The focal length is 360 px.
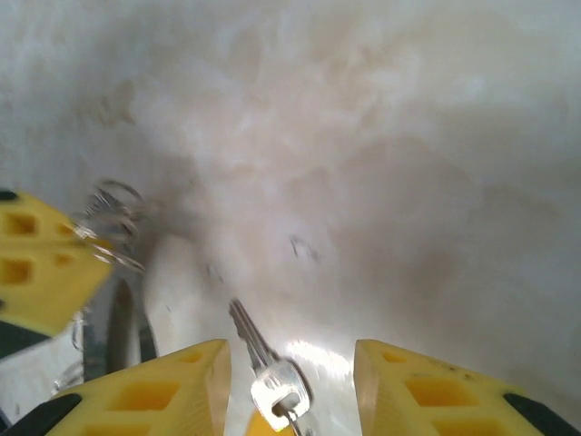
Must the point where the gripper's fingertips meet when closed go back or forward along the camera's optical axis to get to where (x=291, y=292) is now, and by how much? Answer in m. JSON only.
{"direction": "forward", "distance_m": 0.047}

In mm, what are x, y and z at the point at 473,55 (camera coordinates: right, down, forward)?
(53, -48, 103)

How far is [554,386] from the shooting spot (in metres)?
0.091

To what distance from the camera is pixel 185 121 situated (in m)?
0.180

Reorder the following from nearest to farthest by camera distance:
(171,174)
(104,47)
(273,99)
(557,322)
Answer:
(557,322), (273,99), (171,174), (104,47)

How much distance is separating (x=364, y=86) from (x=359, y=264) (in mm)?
61

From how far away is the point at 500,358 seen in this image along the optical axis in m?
0.098

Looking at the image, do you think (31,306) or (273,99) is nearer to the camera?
(31,306)

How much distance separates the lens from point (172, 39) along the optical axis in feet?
0.614

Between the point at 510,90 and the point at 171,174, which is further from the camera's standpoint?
the point at 171,174

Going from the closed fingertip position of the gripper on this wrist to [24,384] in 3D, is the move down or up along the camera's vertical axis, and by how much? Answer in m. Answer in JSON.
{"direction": "down", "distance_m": 0.104}

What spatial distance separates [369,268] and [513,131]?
5.8 centimetres

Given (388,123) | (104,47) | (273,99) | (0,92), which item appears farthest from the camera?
(0,92)

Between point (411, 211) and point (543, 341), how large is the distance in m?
0.049

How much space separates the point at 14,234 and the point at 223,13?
0.422 ft

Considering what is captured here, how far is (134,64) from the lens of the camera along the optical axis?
20.8cm

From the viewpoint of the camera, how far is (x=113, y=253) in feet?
0.462

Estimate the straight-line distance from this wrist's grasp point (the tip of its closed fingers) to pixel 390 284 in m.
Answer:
0.042

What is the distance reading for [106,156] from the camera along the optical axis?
0.741 feet

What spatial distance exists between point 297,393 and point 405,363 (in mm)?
76

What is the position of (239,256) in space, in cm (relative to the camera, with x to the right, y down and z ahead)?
(-2.3, 1.5, 15.7)

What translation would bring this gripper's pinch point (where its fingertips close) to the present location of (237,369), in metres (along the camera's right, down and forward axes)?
(-0.024, 0.030, 0.064)

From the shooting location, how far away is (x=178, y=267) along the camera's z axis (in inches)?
7.16

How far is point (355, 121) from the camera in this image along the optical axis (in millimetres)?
125

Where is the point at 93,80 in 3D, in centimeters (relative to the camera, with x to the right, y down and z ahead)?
(-13.3, -9.5, 23.8)

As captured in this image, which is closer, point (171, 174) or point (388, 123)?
point (388, 123)
